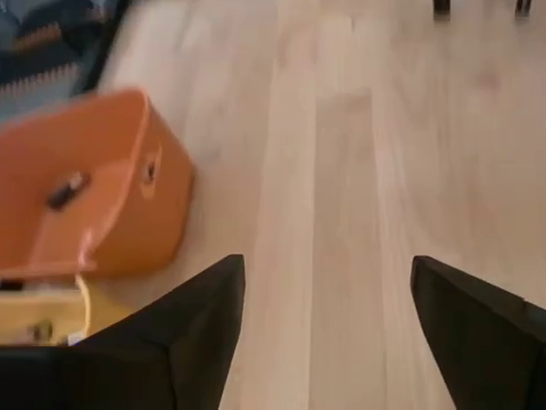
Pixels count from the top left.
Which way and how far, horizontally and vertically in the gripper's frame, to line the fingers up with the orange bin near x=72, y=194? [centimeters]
Left: 24.9 centimeters / down: 5.9 centimeters.
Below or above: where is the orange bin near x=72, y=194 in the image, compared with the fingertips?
Above.
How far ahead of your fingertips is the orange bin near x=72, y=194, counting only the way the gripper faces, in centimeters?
Around 26.4 centimeters.
